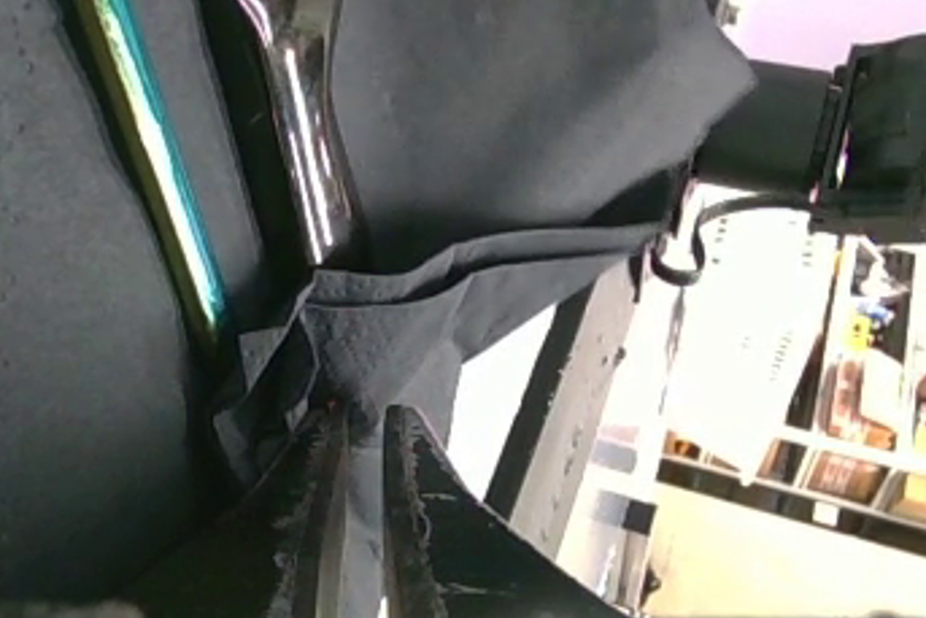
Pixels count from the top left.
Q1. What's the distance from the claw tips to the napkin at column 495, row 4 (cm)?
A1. Approximately 7.0cm

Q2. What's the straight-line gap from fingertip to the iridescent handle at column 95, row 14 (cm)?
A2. Approximately 7.9cm

